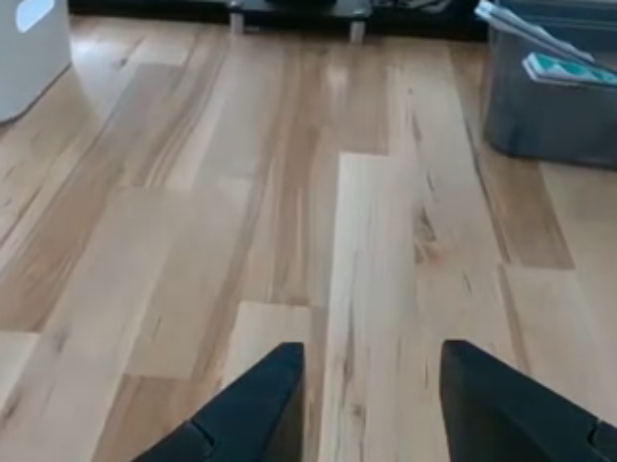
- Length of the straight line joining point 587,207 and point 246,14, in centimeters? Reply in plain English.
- The distance from point 587,207 to point 246,14 is 33.7 cm.
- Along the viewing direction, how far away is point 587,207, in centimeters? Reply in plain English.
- The camera sees point 587,207 at a depth of 38.1 cm.
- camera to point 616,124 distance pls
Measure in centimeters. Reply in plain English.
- From the viewpoint of this photo, point 616,124 is 39.2 cm away.
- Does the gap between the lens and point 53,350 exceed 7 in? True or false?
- True
